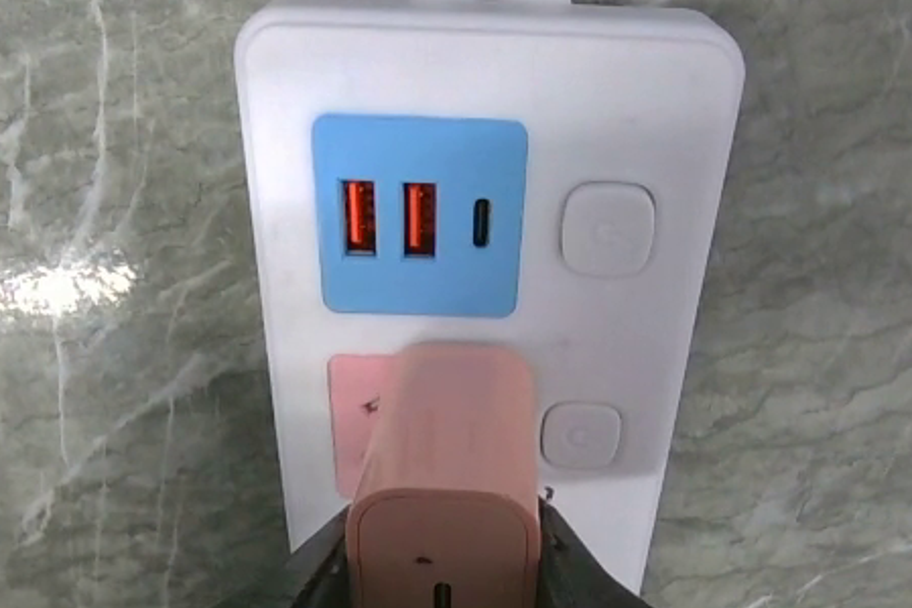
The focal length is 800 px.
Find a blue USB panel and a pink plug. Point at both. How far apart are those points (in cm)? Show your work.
Blue USB panel: at (421, 214), depth ≈ 13.2 cm
Pink plug: at (441, 529), depth ≈ 11.4 cm
Offset in the image plane ≈ 5.0 cm
Depth offset = 13.2 - 11.4 = 1.8 cm
Straight-line distance = √(offset in the image plane² + depth offset²) = √(5.0² + 1.8²) = 5.3 cm
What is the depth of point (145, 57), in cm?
14.6
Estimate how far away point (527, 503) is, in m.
0.113
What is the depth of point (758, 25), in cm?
14.3
